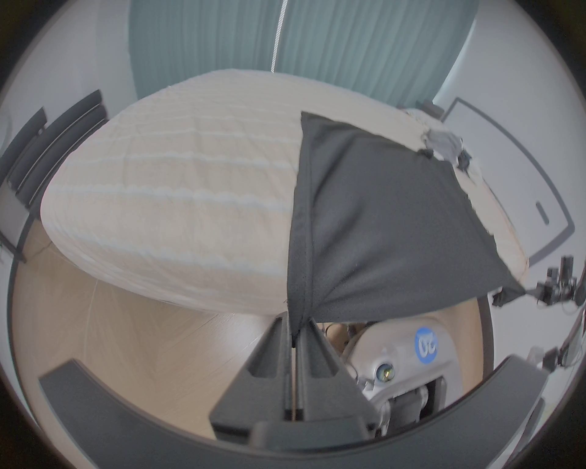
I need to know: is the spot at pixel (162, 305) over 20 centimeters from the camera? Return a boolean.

True

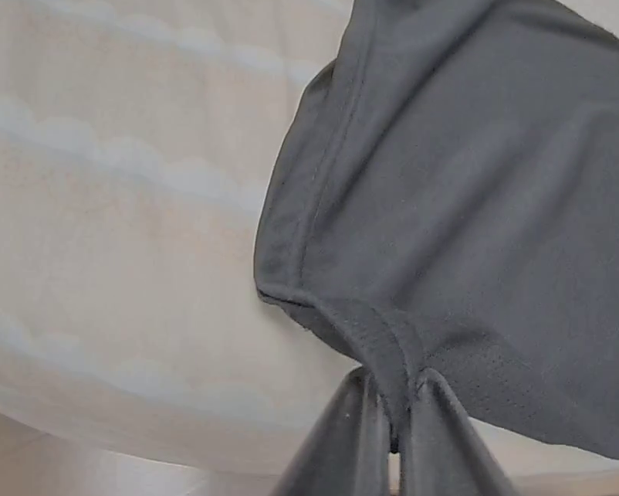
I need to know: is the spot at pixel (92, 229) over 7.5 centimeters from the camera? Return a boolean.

True

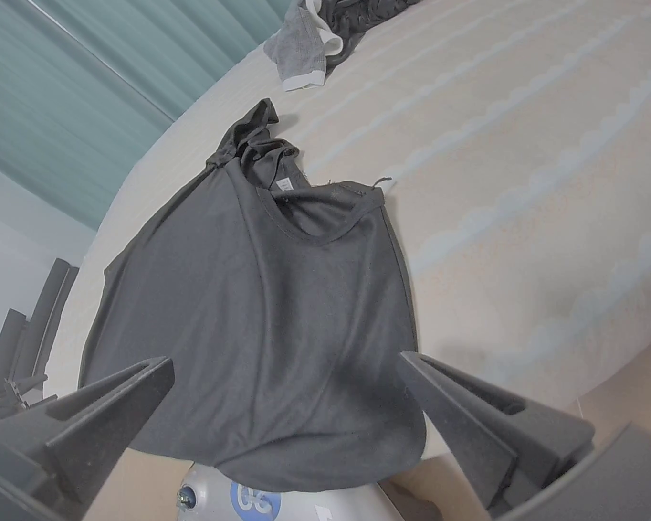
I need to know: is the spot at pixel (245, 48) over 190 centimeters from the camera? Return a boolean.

False

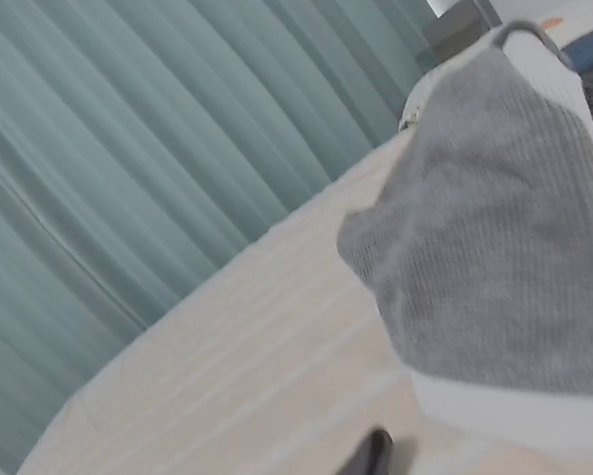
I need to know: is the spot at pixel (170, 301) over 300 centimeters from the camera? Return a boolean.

False

